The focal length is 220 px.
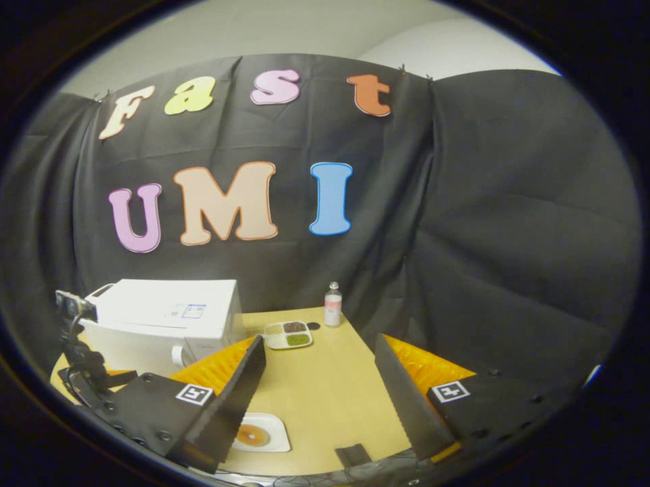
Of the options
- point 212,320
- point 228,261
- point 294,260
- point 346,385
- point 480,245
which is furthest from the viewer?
point 294,260

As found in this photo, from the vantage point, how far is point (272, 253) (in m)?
0.777

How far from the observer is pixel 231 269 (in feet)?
2.441

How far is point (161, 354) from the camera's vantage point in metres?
0.289

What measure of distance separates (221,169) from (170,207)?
24.1cm

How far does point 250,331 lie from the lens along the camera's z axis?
0.677 m

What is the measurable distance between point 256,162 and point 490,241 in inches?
33.47

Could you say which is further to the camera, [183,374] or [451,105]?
[451,105]

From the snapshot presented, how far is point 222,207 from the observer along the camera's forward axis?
681 mm

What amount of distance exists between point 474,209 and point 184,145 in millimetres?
1070

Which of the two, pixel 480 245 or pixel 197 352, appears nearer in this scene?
pixel 197 352

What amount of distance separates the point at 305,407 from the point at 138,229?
862mm

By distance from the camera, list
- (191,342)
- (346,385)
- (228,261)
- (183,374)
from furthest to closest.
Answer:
(228,261) → (346,385) → (191,342) → (183,374)

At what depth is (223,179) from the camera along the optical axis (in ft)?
2.161

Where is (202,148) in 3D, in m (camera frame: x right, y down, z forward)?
(-0.433, -0.390, 0.609)

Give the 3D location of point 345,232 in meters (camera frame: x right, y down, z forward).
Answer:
(0.081, -0.050, 0.840)

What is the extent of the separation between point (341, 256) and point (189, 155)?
0.732 m

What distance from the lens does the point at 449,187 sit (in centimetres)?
72.6

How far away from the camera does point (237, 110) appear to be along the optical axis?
2.008 ft

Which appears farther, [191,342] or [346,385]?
[346,385]

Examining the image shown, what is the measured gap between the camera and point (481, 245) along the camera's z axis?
1.922 feet

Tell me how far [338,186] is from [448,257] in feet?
1.701

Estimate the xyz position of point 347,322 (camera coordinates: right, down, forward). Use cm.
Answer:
(8.6, 33.2, 75.0)
